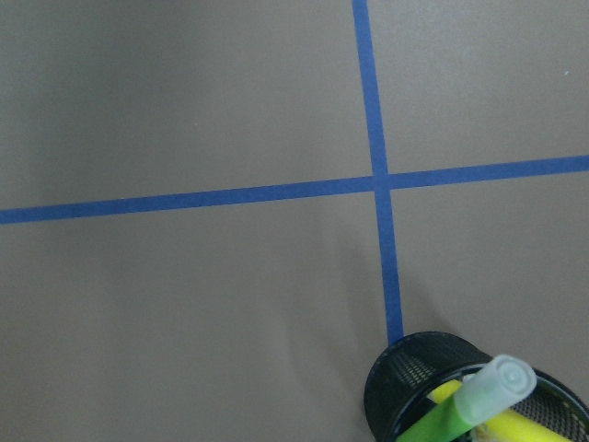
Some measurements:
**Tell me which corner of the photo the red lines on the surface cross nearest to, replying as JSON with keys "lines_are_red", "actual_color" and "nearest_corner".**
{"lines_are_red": false, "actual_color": "blue", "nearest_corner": "top right"}

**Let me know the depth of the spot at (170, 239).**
Around 281mm

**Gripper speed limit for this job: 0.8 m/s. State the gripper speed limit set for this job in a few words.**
0.8 m/s

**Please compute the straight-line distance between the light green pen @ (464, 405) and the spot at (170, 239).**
Around 196mm

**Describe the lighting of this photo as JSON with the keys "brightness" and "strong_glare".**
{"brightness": "dim", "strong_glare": false}

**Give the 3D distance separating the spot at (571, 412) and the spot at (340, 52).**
Around 237mm

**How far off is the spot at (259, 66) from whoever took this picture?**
Around 289mm

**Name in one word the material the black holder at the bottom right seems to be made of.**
Metal

